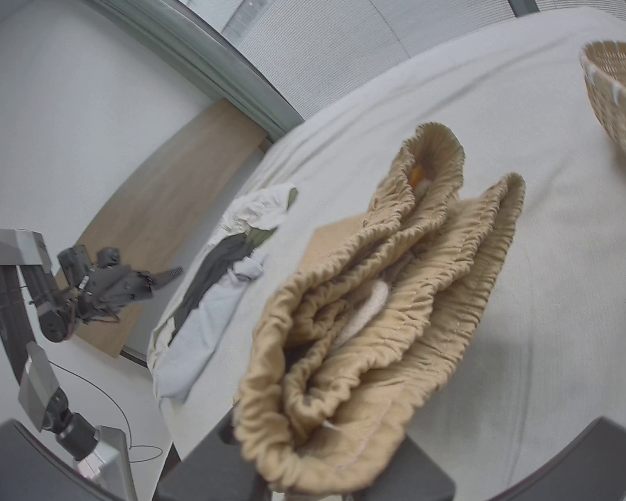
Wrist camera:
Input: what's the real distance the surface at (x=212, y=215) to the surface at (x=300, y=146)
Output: 0.598 metres
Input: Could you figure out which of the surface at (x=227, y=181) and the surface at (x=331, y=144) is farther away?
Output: The surface at (x=227, y=181)
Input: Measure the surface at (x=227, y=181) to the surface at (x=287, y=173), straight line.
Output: 0.575 metres
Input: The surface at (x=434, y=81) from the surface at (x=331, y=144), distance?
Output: 0.318 metres
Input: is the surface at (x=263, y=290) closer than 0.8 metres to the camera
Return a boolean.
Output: True
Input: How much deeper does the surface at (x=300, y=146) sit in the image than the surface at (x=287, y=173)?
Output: 0.113 metres
